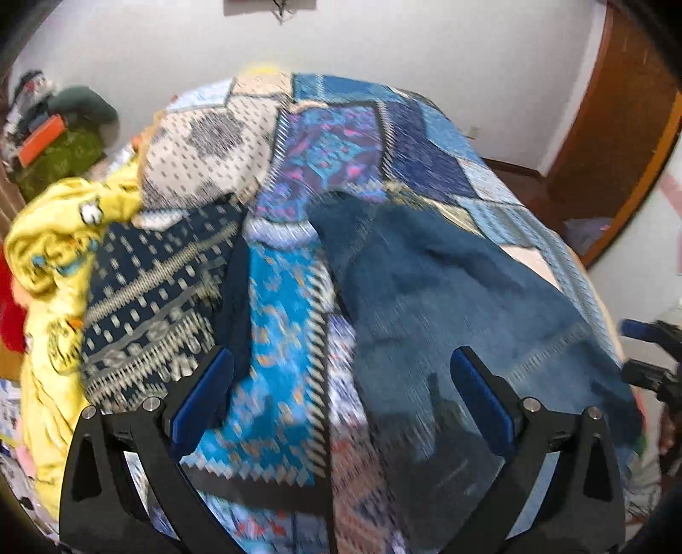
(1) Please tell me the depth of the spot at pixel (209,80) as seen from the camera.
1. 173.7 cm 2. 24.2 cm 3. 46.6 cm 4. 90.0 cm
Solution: 4. 90.0 cm
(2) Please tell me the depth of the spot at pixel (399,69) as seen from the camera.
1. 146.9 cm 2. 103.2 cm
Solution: 2. 103.2 cm
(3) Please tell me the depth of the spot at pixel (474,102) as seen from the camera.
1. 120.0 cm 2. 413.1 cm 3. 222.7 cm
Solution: 1. 120.0 cm
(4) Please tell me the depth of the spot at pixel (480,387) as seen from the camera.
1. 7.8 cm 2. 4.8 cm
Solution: 1. 7.8 cm
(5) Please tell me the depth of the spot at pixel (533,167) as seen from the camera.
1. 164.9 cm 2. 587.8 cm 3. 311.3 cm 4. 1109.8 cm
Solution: 1. 164.9 cm
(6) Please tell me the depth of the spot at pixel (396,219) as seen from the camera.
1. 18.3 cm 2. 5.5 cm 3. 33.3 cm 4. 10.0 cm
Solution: 1. 18.3 cm
